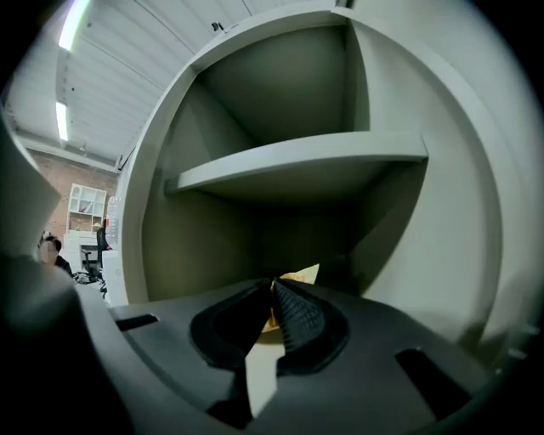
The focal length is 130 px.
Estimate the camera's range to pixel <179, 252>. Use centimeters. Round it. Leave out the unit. 17
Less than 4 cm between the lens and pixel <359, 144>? no
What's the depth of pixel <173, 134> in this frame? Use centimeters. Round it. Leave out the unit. 16
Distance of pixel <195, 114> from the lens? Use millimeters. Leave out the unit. 189
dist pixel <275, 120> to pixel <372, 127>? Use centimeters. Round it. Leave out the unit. 27
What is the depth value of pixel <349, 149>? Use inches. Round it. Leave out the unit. 3
